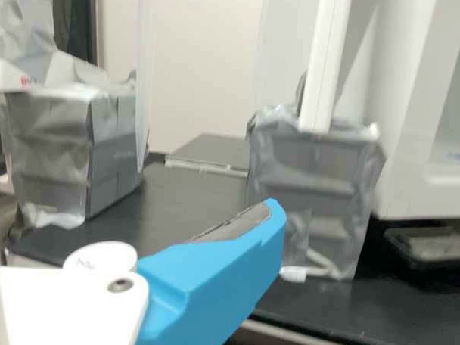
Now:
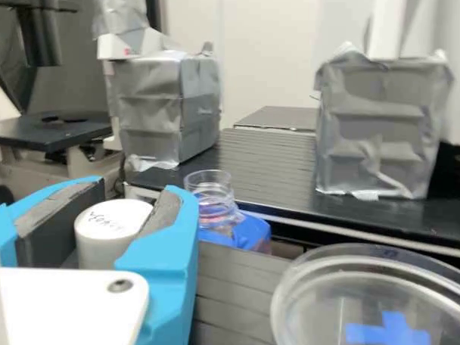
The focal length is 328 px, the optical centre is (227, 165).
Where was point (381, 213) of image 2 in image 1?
[308, 300]
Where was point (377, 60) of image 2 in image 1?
[308, 133]
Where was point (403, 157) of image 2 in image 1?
[333, 235]
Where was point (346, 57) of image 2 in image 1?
[276, 124]
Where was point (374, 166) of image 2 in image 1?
[302, 243]
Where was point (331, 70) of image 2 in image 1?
[260, 136]
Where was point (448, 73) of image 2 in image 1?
[380, 151]
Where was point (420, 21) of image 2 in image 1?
[354, 82]
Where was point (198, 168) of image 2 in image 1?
[110, 226]
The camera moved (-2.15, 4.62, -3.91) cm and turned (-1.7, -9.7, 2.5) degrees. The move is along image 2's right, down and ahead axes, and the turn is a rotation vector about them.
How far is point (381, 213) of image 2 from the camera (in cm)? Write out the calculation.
In image 1: (308, 300)
Lens distortion: small
With the camera's turn undone = (308, 300) rotated by (1.7, 9.7, -2.5) degrees = (375, 291)
Parallax in y = 291 − 213 = 78 px
Pixels from centre = 291 − 165 = 126 px
Depth = (focal length × move down − pixels from centre × move ahead) ÷ parallax = (328 × 4.62 − 126 × (-3.91)) ÷ 78 = (1515.36 − (-492.66)) ÷ 78 = 2008.02 ÷ 78 = 25.7 cm
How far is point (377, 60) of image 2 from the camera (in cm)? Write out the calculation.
In image 1: (308, 133)
Lens distortion: small
With the camera's turn undone = (308, 133) rotated by (1.7, 9.7, -2.5) degrees = (369, 116)
Parallax in y = 116 − 60 = 56 px
Pixels from centre = 116 − 165 = -49 px
Depth = (focal length × move down − pixels from centre × move ahead) ÷ parallax = (328 × 4.62 − (-49) × (-3.91)) ÷ 56 = (1515.36 − 191.59) ÷ 56 = 1323.77 ÷ 56 = 23.6 cm
